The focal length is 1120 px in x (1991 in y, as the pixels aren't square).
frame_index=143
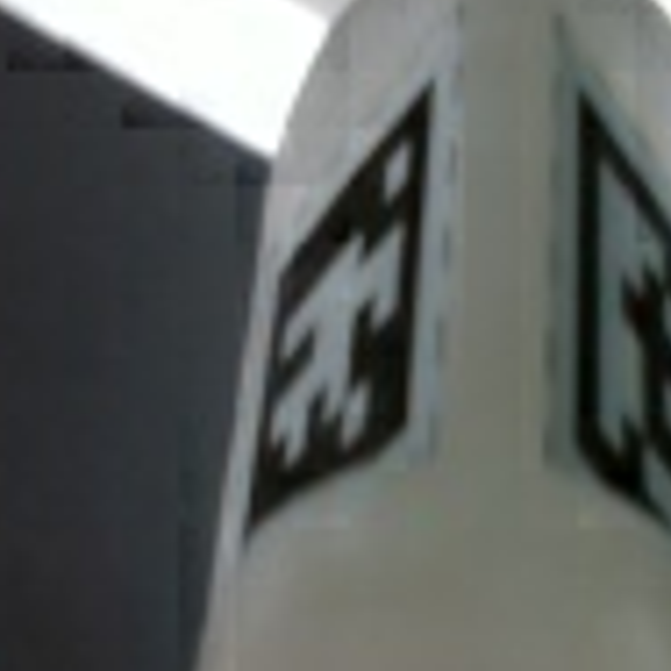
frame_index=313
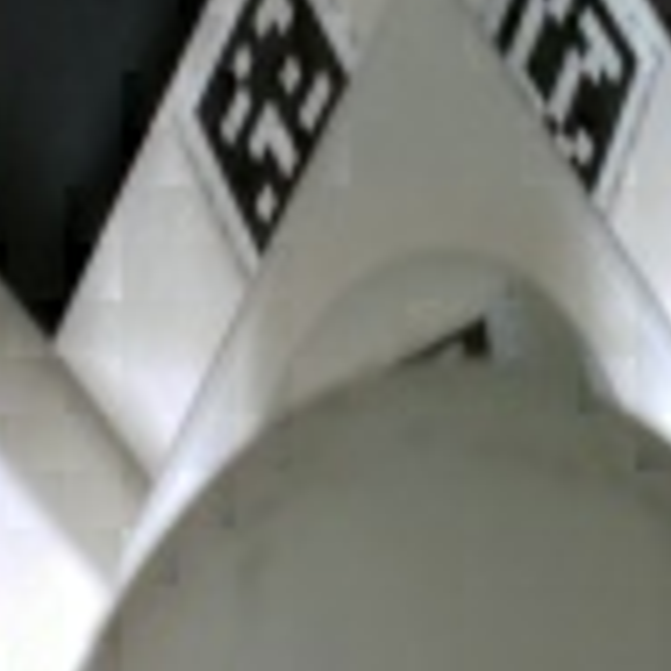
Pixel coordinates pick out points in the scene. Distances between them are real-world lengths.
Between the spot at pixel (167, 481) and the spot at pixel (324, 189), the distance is 2.8 cm.
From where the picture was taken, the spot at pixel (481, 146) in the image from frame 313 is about 12.6 cm away.
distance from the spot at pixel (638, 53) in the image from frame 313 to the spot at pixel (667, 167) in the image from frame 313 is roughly 1.1 cm
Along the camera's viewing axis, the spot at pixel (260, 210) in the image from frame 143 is 25.8 cm out.
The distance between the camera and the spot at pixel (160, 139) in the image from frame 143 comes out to 25.3 cm.
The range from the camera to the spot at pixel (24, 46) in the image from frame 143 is 24.6 cm.
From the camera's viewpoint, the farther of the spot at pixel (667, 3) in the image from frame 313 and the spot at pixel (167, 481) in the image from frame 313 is the spot at pixel (667, 3) in the image from frame 313.
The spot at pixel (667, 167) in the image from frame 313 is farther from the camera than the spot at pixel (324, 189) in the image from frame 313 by 4.7 cm.
